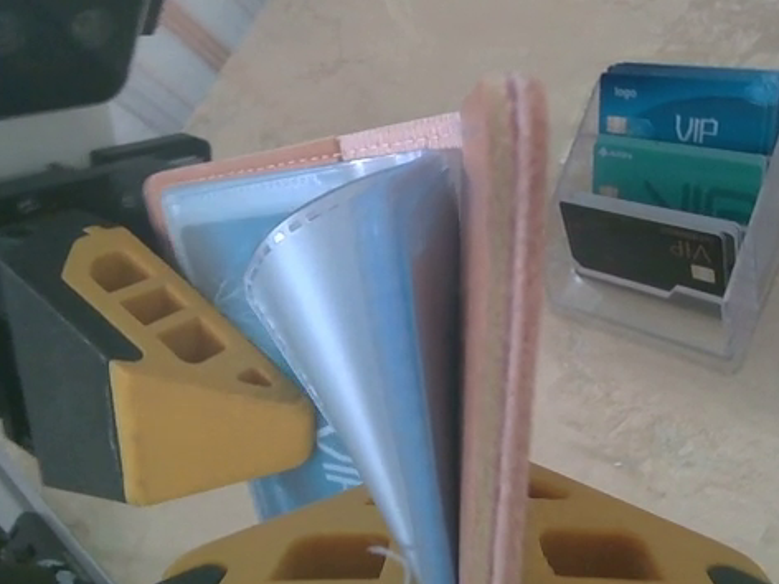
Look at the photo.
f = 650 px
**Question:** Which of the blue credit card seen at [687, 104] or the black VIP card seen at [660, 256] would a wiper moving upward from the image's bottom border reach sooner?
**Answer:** the black VIP card

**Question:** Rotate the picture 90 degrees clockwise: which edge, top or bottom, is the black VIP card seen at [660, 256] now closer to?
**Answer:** bottom

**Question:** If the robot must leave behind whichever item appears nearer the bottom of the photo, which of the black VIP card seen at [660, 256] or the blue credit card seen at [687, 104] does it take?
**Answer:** the blue credit card

